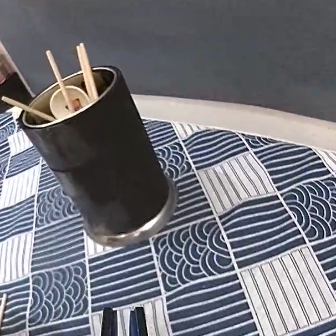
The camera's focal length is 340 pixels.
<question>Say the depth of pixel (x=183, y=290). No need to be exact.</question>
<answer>0.30 m</answer>
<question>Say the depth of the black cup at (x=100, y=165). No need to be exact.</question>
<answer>0.30 m</answer>
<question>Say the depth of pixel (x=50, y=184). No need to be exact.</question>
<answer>0.49 m</answer>
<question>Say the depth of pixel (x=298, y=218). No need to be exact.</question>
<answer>0.32 m</answer>
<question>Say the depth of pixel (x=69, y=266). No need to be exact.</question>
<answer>0.36 m</answer>
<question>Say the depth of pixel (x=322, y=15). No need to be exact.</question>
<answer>0.31 m</answer>
